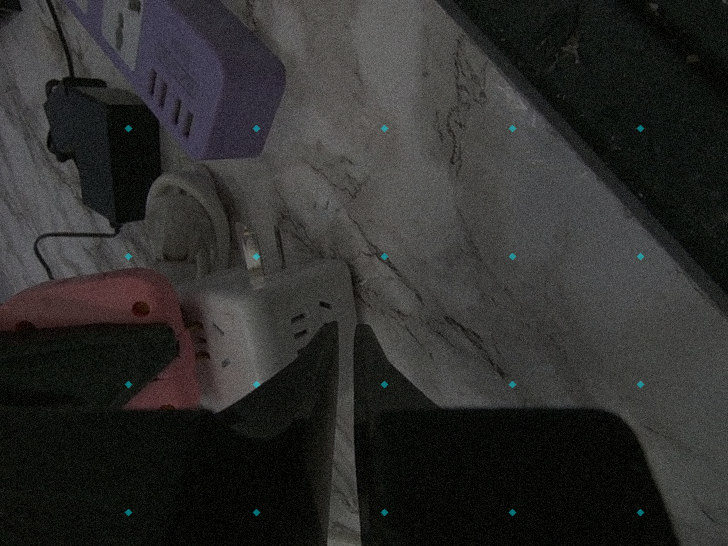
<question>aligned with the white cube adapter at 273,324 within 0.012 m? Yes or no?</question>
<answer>no</answer>
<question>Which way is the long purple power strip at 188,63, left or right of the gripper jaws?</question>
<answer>left</answer>
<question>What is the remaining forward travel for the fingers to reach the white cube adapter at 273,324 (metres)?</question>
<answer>0.006 m</answer>
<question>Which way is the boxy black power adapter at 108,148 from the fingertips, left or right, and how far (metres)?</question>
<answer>left 0.139 m</answer>
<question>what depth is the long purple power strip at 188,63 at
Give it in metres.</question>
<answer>0.178 m</answer>
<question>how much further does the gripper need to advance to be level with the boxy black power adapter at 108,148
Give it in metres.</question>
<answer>0.134 m</answer>
